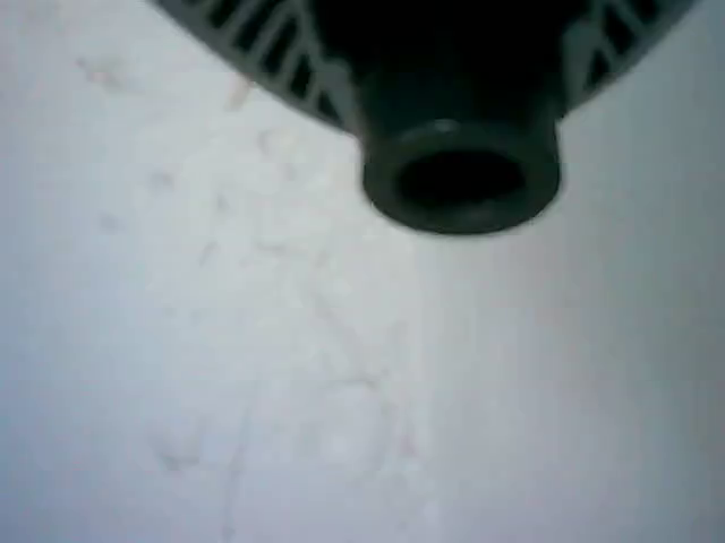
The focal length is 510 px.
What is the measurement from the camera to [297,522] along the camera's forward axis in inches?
8.73

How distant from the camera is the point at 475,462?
21.6cm

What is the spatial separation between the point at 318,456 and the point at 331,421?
16 millimetres

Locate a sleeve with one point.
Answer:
(461,182)

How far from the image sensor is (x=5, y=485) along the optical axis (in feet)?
0.783

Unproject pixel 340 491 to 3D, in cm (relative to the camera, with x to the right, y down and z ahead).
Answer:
(-1.5, 9.5, 22.1)

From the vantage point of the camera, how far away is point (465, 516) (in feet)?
0.701

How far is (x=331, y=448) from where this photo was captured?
8.78 inches

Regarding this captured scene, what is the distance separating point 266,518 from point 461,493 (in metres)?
0.085

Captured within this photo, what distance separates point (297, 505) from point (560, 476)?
0.112 metres

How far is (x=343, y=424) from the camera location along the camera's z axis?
0.733 feet

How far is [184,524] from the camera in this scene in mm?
227

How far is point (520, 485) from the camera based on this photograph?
212 mm

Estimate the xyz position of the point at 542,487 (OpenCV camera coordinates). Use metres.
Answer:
(0.069, 0.089, 0.211)

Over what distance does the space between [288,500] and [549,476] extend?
0.366 feet
